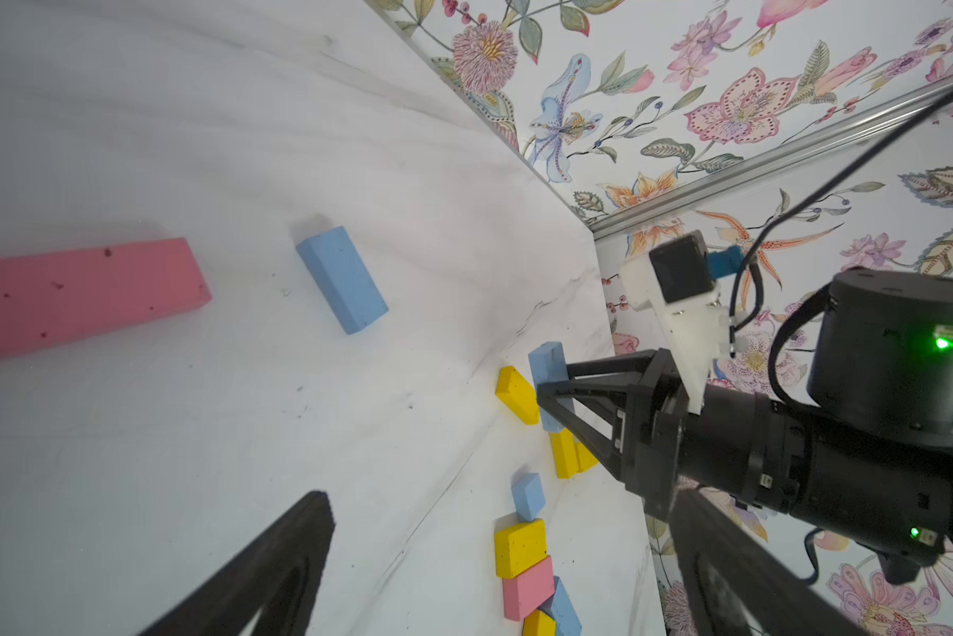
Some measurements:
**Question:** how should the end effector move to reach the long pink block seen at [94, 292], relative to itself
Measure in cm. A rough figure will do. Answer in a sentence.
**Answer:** In the end effector's own frame, reaching the long pink block seen at [94, 292] takes a move of 15 centimetres left, 3 centimetres up and 6 centimetres forward.

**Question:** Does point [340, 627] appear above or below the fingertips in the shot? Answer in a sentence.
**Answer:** In the shot, point [340, 627] is below the fingertips.

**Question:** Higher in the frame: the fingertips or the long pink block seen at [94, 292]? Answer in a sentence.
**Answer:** The long pink block seen at [94, 292] is higher in the frame.

